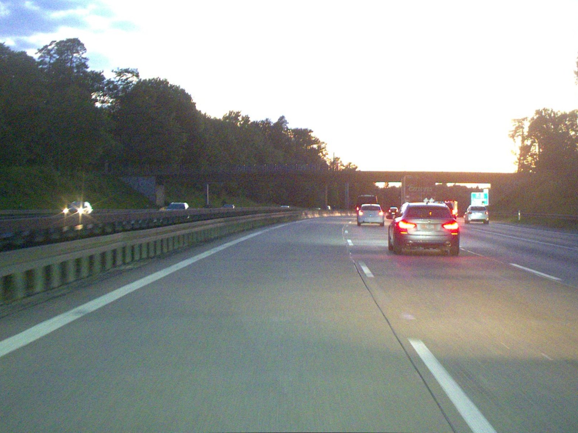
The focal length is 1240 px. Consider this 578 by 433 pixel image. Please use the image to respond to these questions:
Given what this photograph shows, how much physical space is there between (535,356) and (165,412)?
4.69 m

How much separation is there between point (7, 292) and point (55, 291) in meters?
1.90

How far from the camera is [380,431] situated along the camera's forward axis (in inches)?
315

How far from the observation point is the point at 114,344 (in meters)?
12.6

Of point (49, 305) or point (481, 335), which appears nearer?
point (481, 335)

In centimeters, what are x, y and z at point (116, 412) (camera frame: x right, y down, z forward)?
(-121, 138, 873)

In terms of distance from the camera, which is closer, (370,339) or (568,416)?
(568,416)

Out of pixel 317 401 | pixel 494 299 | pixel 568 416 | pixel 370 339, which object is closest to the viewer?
pixel 568 416

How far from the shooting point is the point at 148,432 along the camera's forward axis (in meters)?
7.94

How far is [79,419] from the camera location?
832cm

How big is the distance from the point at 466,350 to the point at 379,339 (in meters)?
1.24

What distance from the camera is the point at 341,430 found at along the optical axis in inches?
319

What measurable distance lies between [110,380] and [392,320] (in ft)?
19.5

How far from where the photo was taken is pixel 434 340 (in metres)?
13.3

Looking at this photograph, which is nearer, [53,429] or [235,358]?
[53,429]

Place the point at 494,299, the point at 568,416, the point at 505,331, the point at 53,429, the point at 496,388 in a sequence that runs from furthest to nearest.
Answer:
the point at 494,299 > the point at 505,331 > the point at 496,388 > the point at 568,416 > the point at 53,429

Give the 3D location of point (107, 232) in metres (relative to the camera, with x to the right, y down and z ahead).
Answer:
(-3.72, 0.32, 25.43)

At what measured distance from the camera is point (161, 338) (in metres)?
13.2

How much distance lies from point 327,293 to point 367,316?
361 cm

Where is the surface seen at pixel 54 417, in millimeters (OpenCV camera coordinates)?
(-1589, 1355, 8420)

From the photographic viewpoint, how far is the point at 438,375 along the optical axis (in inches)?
415

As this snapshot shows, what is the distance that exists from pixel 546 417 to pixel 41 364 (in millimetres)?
4670

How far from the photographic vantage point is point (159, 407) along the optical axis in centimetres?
886
